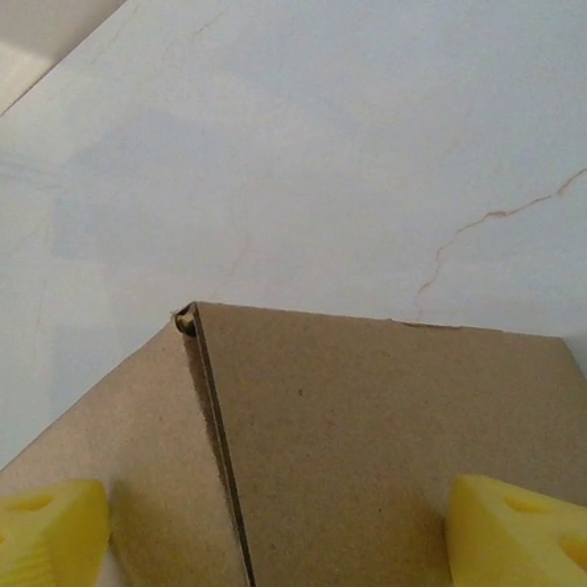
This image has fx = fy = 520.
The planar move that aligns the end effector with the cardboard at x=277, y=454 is 0.0 cm to the right and 1.7 cm up.
